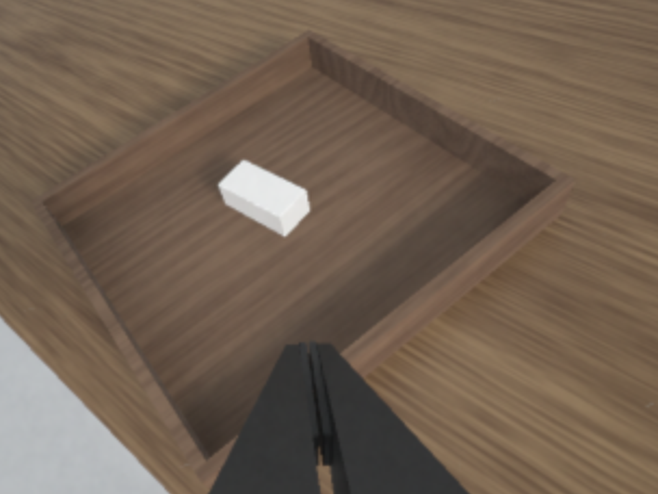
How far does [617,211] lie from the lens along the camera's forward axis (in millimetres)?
374

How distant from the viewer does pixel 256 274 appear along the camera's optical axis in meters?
0.367

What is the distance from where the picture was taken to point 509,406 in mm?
303

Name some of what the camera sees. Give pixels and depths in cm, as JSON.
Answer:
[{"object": "block", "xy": [265, 198], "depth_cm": 37.7}, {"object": "tray", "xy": [314, 278], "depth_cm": 36.1}]

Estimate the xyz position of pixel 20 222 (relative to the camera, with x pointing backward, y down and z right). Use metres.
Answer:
(-0.425, -0.021, -0.270)

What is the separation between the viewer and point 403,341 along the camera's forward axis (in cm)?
32.5

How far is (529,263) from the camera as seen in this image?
35.7 cm

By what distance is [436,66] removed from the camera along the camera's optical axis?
1.593 feet

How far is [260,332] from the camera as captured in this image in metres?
0.339

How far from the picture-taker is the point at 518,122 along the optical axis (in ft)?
1.421
